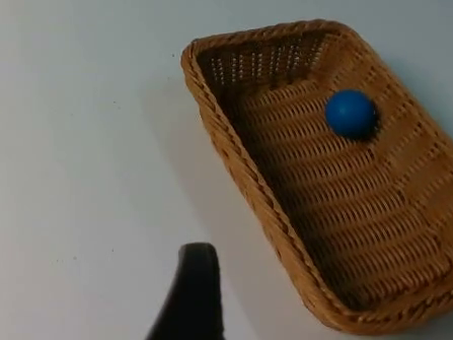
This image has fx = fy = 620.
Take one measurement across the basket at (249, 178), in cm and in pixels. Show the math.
Actual size ≈ 29.7 cm
Edge pixels: (272, 27), (436, 315)
Size in the image = √((436 - 272)² + (315 - 27)²) = 331 px
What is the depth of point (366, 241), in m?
0.54
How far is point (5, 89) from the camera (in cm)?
59.8
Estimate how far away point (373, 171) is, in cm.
58.8
